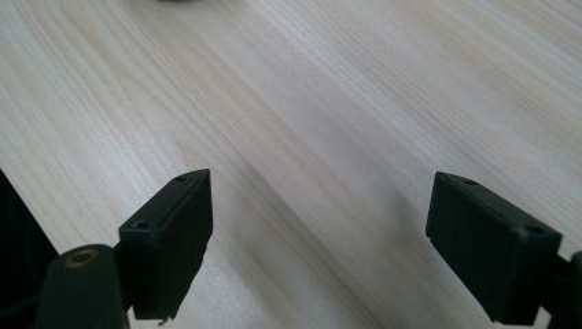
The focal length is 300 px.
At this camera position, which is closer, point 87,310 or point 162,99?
point 87,310

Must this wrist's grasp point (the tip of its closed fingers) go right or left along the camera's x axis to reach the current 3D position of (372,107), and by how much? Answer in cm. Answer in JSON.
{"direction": "right", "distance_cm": 2.5}

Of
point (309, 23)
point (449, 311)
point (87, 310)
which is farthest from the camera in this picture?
point (309, 23)

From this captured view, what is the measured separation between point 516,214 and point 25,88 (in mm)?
199

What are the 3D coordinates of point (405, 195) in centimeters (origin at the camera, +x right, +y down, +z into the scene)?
(4.4, 1.2, 11.5)

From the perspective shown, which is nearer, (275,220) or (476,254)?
(476,254)

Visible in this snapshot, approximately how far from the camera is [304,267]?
0.114 m

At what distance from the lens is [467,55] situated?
0.123 meters

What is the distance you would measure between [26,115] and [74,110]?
2.4 centimetres

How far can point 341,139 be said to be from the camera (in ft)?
0.398

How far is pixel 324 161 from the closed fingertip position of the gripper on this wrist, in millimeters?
12

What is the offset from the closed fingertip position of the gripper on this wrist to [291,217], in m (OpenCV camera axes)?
(-0.008, 0.014, 0.005)

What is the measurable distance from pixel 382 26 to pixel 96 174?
140 mm

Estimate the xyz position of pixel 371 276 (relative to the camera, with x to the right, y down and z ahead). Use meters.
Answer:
(0.030, 0.042, 0.111)

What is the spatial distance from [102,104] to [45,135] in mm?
29

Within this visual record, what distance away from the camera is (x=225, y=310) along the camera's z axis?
0.114 metres

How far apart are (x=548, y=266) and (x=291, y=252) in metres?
0.077

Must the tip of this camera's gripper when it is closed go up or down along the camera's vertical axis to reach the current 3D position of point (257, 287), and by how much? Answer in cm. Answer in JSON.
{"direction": "down", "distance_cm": 4.1}

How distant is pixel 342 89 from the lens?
0.412 ft

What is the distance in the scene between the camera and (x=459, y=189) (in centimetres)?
7.7

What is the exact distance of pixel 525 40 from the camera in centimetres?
12.1

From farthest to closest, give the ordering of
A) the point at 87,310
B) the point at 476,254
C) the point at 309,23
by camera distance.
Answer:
1. the point at 309,23
2. the point at 476,254
3. the point at 87,310

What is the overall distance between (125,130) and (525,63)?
17.0cm

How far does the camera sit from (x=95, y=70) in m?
0.140

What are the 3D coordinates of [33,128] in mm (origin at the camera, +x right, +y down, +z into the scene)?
(-119, -17, 137)

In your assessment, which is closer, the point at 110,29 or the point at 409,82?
the point at 409,82

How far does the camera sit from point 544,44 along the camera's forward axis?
0.394ft
